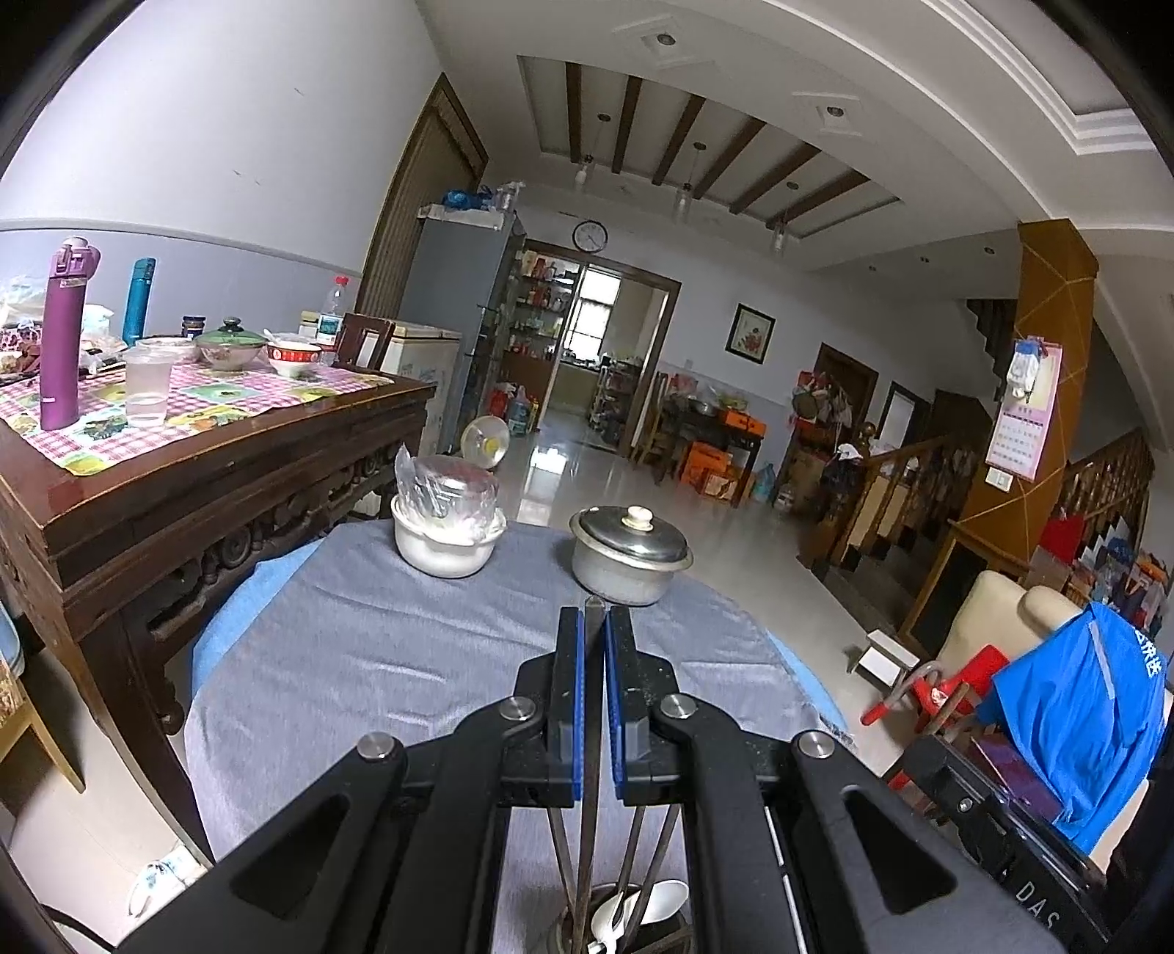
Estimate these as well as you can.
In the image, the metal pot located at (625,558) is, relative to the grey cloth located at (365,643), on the right.
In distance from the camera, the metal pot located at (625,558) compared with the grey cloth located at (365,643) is farther.
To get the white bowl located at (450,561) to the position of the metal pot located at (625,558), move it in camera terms 26.1 cm right, 0.0 cm up and 6.2 cm forward.
